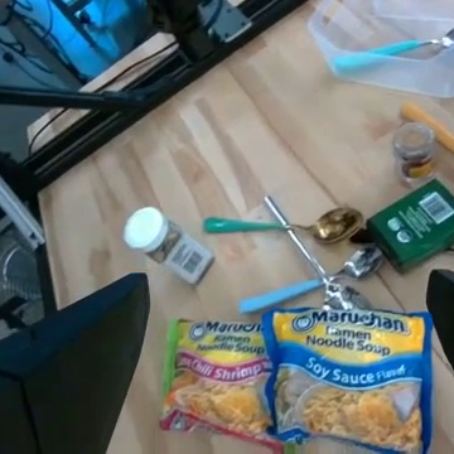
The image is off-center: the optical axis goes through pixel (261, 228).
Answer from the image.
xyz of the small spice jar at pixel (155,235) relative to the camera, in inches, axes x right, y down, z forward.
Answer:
(-3.9, 0.4, 15.6)
